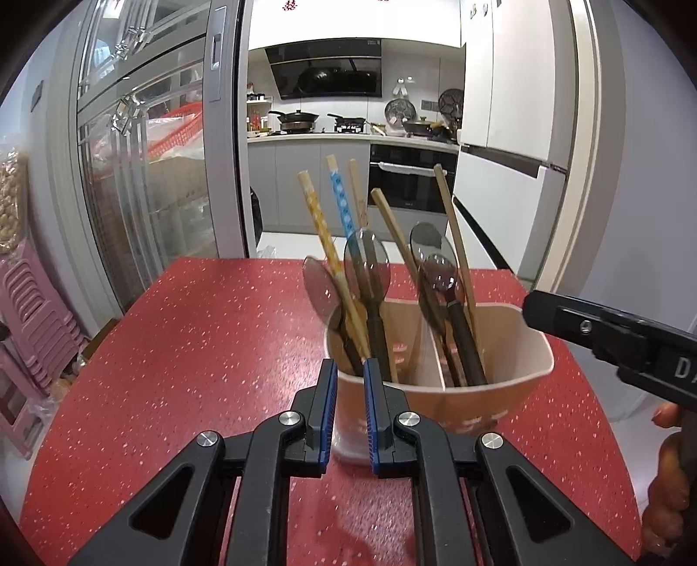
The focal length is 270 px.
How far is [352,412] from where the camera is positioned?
0.159m

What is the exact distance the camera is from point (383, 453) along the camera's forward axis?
69 millimetres

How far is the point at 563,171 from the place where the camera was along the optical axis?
387 millimetres

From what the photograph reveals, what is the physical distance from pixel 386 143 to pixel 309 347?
166.4 cm

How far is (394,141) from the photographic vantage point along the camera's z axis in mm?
1542

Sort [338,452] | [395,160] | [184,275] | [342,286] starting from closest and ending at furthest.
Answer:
[342,286] < [338,452] < [184,275] < [395,160]

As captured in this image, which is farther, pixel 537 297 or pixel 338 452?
pixel 338 452

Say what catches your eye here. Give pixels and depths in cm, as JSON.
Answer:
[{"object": "blue patterned chopstick", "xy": [342, 204], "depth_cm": 18.5}, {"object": "yellow patterned chopstick", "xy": [323, 234], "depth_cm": 17.8}, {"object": "beige plastic two-compartment utensil holder", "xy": [513, 383], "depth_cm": 13.4}]

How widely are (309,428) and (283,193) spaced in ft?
6.714

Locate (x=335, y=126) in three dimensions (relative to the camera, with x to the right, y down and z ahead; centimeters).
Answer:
(-12.1, -129.6, 173.7)

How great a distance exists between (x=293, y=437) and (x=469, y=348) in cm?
14.6

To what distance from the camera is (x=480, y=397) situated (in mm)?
138

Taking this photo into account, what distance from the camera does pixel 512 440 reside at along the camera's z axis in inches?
8.54

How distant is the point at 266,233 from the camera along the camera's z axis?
2.056 m

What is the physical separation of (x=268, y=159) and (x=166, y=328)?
5.860ft

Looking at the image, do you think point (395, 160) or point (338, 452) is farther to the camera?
point (395, 160)

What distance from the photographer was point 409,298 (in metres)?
0.430

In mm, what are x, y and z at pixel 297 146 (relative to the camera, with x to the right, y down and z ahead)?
(-380, -1063, 1656)
